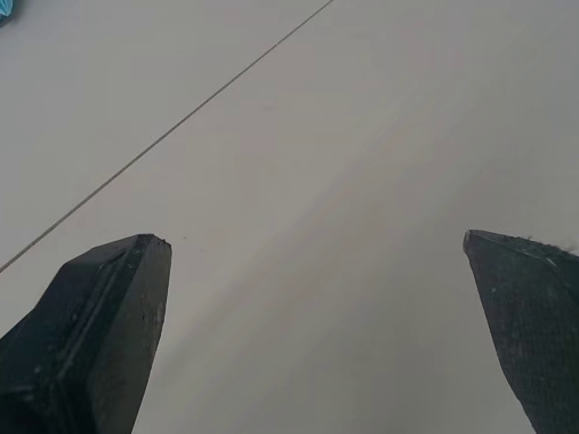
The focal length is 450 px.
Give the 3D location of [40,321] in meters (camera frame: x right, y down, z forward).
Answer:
(-0.035, 0.015, 0.063)

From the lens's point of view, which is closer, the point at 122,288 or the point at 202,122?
the point at 122,288

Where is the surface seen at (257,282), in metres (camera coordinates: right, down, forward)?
(-0.013, 0.026, 0.177)

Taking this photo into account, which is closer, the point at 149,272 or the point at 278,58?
the point at 149,272

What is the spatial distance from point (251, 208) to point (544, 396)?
0.149 m

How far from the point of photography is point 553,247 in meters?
0.081

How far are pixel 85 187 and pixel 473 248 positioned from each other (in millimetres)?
187

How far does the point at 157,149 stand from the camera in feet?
0.771

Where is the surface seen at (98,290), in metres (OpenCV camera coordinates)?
(-0.029, 0.011, 0.067)

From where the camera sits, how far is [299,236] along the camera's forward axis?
0.630 feet

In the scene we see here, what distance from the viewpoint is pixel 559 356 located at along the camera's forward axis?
0.069m

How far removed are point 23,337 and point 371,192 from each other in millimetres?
160

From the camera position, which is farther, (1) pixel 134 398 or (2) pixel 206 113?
(2) pixel 206 113

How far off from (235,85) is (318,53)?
0.177 feet

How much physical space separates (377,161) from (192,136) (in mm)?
97

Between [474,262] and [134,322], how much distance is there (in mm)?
72

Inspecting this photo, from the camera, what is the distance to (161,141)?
0.784 ft

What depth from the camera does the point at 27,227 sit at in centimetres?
20.9

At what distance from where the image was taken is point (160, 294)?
91mm

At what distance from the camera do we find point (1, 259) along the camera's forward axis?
201mm

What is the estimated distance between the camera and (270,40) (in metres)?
0.272
